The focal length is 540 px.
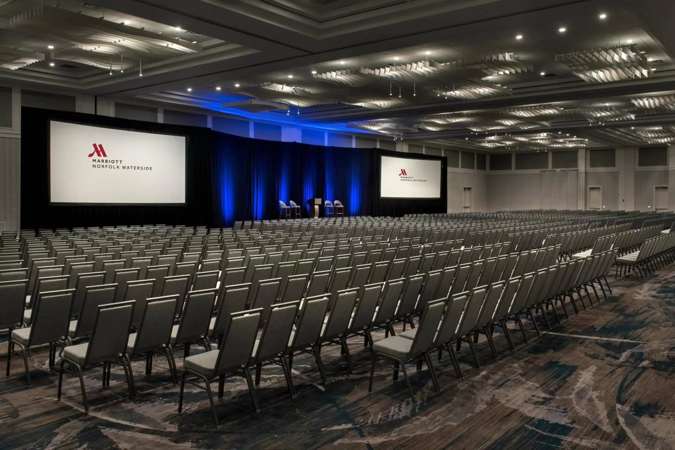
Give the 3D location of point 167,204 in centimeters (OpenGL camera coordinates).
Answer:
(-557, 67, -1762)

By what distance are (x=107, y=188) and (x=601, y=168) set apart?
31.0m

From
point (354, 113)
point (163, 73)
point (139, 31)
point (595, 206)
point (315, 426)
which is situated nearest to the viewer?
point (315, 426)

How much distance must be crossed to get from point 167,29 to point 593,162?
3182 centimetres

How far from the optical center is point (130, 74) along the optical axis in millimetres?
14281

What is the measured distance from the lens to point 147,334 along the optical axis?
4.21m

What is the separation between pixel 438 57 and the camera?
13016 mm

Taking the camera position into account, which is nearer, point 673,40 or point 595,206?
point 673,40

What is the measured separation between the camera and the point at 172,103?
18094 mm

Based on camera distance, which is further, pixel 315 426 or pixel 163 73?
pixel 163 73

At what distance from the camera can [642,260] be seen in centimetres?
1108

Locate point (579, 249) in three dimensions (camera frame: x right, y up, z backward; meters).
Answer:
(5.72, -0.57, -12.70)

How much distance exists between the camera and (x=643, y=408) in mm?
4125

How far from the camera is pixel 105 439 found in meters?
3.48

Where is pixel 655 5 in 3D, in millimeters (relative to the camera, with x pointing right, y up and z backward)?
(5198, 3590, -8805)

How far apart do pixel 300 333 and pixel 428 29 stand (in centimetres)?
759

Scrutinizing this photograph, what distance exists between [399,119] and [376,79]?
7.64 metres

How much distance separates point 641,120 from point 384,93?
12039 mm

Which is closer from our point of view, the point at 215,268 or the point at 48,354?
the point at 48,354

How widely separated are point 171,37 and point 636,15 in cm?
911

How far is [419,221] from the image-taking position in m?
19.1

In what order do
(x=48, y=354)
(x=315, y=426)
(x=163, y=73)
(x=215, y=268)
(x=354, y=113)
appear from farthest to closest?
(x=354, y=113) → (x=163, y=73) → (x=215, y=268) → (x=48, y=354) → (x=315, y=426)

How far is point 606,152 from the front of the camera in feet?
115
